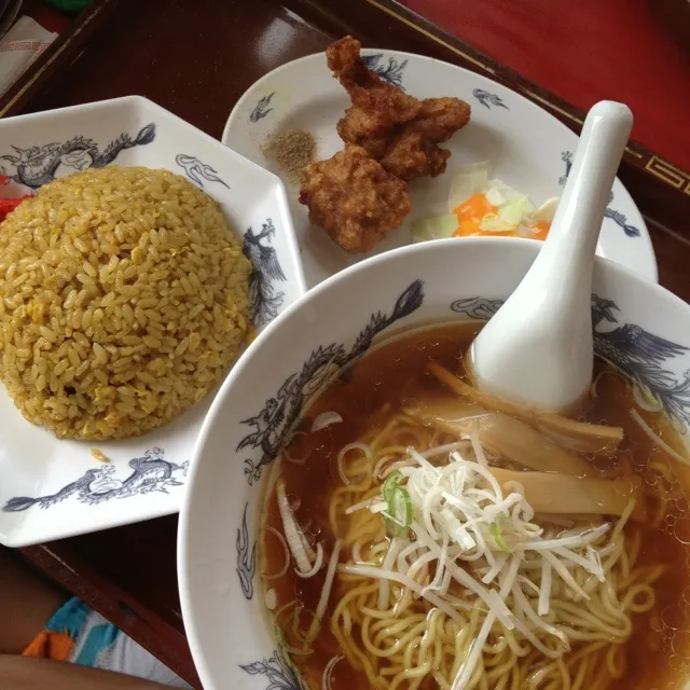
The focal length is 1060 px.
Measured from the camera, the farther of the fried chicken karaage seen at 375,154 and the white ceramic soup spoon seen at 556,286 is the fried chicken karaage.
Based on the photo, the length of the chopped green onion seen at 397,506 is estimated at 1 inch.
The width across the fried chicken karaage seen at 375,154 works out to 2 inches.
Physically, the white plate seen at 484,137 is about 9 inches in length.
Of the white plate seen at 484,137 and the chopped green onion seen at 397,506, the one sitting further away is the white plate.
